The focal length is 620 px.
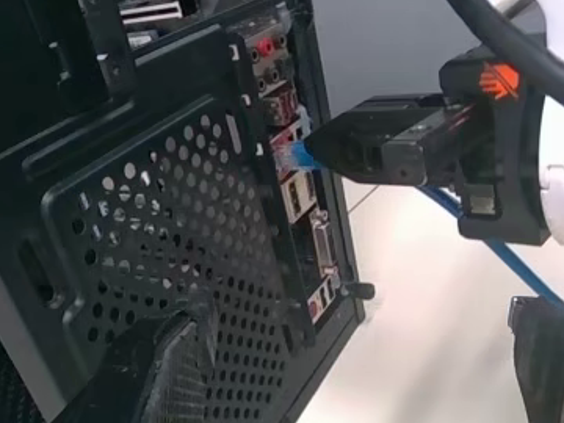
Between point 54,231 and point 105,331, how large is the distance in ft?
0.13

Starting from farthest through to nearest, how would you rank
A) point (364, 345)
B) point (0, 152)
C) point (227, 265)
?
point (364, 345)
point (227, 265)
point (0, 152)

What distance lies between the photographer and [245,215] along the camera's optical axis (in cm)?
26.4

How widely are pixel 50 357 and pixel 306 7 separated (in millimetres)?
195

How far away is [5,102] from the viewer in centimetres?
17.0

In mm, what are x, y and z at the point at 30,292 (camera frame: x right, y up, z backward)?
(-72, -23, -178)

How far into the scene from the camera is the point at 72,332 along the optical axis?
190 mm

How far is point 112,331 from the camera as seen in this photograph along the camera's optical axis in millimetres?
205

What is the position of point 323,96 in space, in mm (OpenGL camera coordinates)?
(21, 58, -316)

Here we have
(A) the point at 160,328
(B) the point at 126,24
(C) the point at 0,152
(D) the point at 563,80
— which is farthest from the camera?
(B) the point at 126,24

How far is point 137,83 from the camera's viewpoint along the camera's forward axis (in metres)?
0.20

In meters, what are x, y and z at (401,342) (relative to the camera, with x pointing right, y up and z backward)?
(0.069, -0.075, -0.346)

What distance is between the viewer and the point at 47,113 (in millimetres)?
181

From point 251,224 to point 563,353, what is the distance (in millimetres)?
197

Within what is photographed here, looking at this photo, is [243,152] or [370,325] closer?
[243,152]

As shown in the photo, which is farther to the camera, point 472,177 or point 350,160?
point 350,160

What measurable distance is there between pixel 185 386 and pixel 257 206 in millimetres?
192

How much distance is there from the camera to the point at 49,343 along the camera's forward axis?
0.601 ft

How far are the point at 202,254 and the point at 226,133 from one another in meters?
0.05

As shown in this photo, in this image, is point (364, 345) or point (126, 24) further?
point (364, 345)

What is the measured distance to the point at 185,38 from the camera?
0.749ft

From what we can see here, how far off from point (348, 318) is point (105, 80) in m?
0.21

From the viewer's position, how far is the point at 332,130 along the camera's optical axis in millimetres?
243
